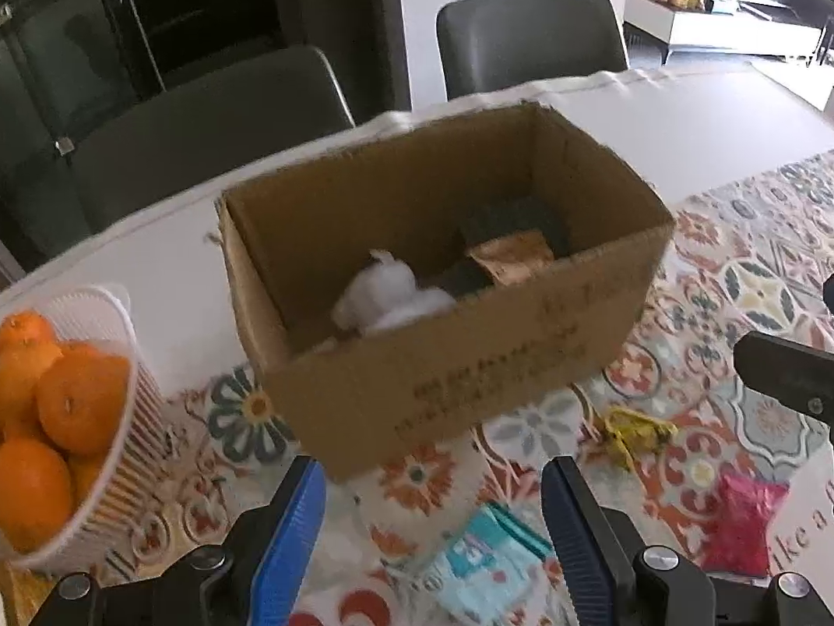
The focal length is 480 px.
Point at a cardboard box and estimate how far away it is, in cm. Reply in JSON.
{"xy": [302, 228], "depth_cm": 31.3}
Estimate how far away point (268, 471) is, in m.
0.328
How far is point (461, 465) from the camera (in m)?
0.322
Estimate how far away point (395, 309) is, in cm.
31.9
